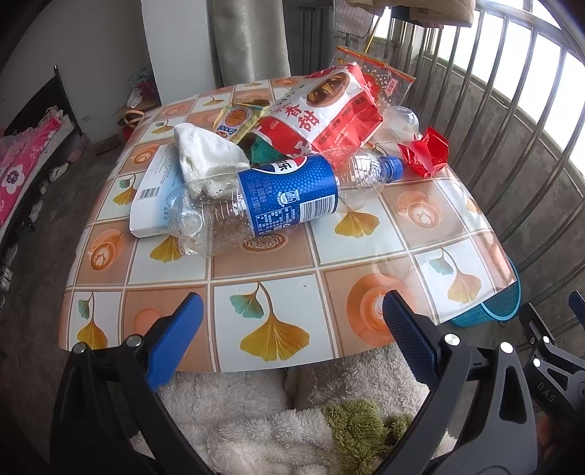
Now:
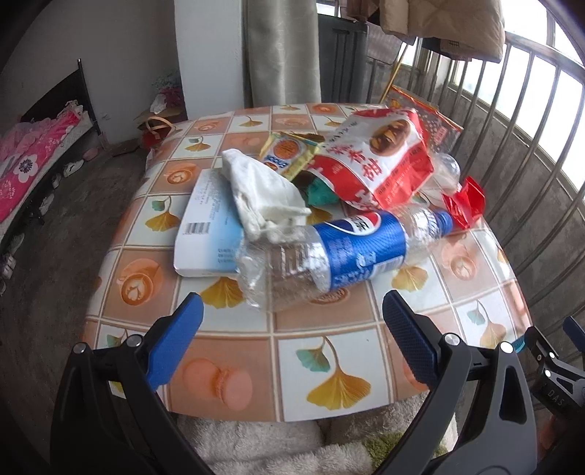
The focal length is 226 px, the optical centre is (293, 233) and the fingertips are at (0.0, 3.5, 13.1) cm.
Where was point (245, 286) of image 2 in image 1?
[178, 233]
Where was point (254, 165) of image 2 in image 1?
[201, 133]
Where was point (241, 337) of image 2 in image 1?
[182, 286]
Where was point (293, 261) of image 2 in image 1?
[224, 208]
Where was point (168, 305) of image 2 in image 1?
[126, 264]
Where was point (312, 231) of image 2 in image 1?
[237, 177]
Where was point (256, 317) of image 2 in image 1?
[196, 267]
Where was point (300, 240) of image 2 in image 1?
[232, 189]
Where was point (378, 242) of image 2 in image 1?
[302, 180]
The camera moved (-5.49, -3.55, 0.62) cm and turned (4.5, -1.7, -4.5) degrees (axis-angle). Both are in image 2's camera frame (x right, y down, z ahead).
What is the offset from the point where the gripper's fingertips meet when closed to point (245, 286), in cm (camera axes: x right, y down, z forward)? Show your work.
Same point in image 1: (178, 233)
Lens distortion: too large to triangulate
Estimated depth ≈ 16.7 cm
Right of the camera ≈ -3.7 cm
Down from the camera ≈ 4.1 cm
From the fingertips = (right, down, depth) - fingertips = (-3.7, 4.1, 16.7) - (0.0, 3.5, 13.1) = (-3.7, 0.6, 3.6) cm
If I closed now, would that point be between the fingertips? no
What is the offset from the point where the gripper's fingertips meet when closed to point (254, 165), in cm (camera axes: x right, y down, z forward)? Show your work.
Same point in image 1: (201, 133)
Lens distortion: too large to triangulate
Estimated depth ≈ 25.9 cm
Right of the camera ≈ -4.7 cm
Down from the camera ≈ -8.1 cm
From the fingertips = (right, down, depth) - fingertips = (-4.7, -8.1, 25.9) - (0.0, 3.5, 13.1) = (-4.7, -11.6, 12.8) cm
If I closed now, would that point be between the fingertips? no
